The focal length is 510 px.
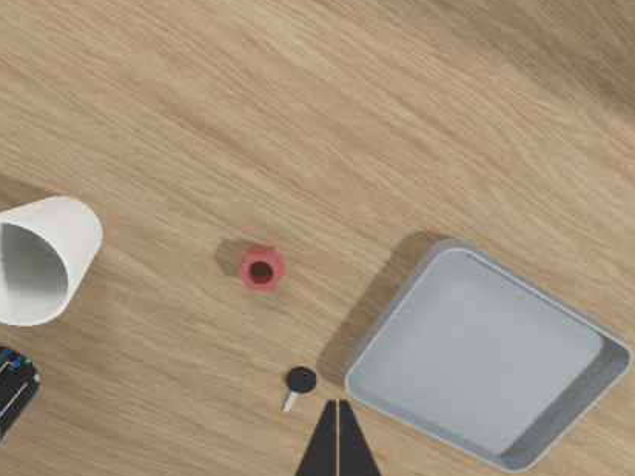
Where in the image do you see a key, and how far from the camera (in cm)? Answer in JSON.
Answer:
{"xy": [299, 384], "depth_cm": 47.0}

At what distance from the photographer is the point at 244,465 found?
0.511 m

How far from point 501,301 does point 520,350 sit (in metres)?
0.057

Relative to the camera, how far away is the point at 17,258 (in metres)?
0.394

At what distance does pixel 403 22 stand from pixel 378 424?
0.356 metres

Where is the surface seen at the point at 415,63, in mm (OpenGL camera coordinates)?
(70, 124, -367)

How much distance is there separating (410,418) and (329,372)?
8.9cm

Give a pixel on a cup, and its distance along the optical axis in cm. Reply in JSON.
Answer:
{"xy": [22, 261], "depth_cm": 39.7}

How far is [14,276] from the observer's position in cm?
38.5

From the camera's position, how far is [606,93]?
0.373m

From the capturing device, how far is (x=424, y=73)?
36.9 centimetres

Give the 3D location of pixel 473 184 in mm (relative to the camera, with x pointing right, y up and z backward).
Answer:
(123, 42, -400)

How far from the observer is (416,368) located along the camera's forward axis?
463mm

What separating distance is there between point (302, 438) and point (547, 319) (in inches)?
10.09

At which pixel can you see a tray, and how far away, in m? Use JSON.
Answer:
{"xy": [484, 359], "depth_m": 0.459}

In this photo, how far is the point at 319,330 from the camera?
451mm

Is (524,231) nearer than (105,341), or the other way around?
(524,231)

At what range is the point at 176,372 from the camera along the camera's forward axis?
1.537 ft

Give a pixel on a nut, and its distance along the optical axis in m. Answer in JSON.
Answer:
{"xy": [258, 279], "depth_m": 0.422}
